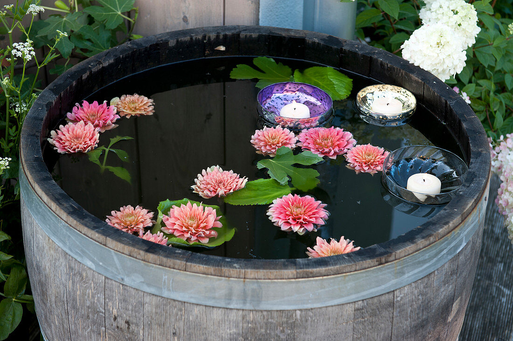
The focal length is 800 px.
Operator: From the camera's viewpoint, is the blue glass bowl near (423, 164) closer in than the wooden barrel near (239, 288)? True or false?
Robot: False.
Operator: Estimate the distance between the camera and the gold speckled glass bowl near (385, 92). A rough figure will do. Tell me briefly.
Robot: Approximately 136 cm.
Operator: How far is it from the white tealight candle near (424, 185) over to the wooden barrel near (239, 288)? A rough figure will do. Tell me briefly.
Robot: Estimated: 35 cm.
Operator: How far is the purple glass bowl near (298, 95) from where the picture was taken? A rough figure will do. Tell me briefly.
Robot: I'd estimate 141 cm.
